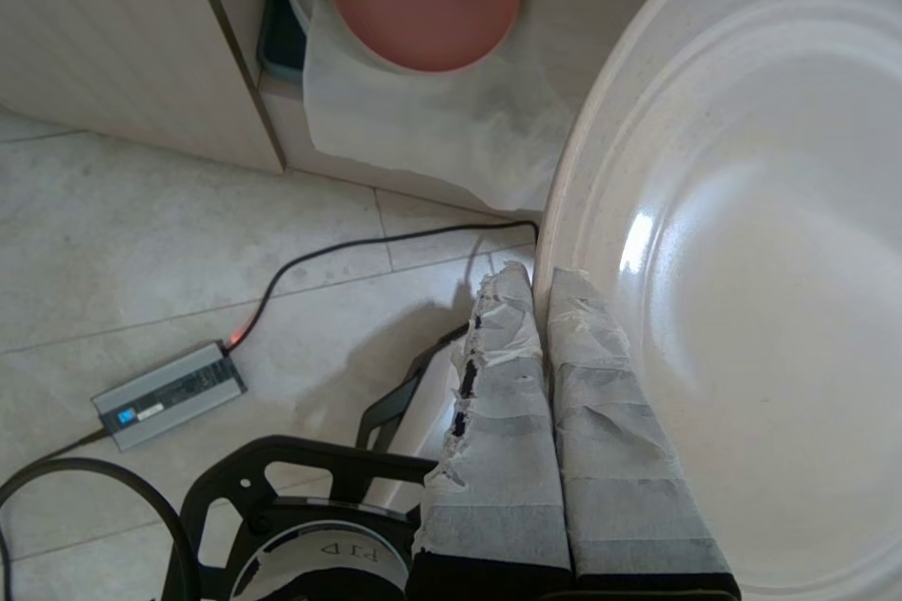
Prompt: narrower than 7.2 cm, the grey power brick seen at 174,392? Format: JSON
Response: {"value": false}

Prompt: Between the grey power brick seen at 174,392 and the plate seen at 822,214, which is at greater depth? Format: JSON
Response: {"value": "grey power brick"}

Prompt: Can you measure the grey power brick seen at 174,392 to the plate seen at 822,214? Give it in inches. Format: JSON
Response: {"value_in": 42.2}

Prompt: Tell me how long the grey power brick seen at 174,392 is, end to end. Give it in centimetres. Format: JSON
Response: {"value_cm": 22.9}

